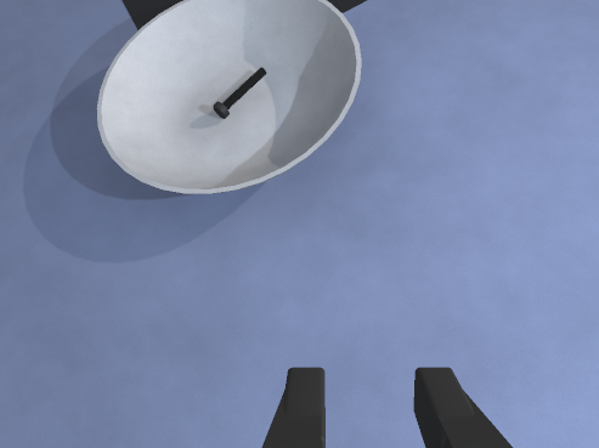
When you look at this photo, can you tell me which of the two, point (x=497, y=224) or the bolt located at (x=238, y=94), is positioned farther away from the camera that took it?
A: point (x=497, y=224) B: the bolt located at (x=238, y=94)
B
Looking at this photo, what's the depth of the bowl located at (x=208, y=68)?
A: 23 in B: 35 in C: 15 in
C
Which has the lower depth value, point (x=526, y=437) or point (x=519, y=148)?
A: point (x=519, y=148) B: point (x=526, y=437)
B
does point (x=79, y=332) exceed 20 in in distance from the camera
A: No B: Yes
A
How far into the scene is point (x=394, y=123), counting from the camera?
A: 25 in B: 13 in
B
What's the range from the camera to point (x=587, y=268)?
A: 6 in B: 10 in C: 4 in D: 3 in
B
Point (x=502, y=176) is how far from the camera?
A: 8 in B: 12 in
B
